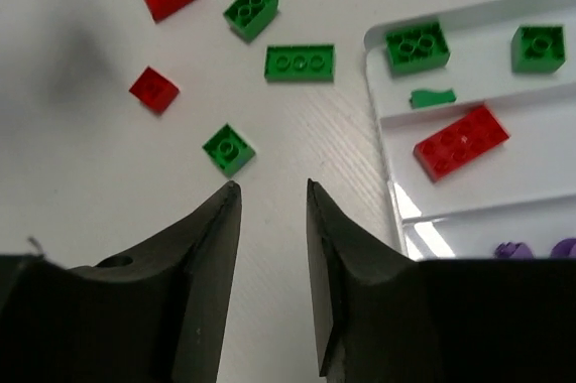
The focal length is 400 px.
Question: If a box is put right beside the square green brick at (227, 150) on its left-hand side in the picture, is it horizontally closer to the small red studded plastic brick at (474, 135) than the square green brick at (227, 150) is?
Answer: No.

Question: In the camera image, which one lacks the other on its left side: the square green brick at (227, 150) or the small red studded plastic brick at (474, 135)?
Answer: The square green brick.

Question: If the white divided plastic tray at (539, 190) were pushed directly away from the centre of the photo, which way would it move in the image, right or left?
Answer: Right.

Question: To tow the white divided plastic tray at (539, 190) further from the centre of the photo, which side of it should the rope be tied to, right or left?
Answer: Right.

